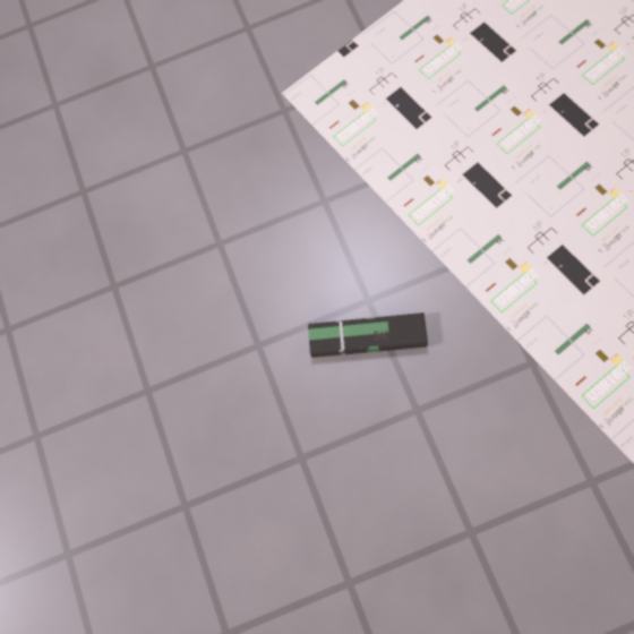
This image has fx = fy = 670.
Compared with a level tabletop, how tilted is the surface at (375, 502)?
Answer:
0 deg
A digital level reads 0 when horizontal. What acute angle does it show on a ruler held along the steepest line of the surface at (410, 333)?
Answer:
0 deg
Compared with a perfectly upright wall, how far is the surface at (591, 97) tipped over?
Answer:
90 deg
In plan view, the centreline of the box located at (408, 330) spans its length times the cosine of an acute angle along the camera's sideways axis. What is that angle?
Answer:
4 deg
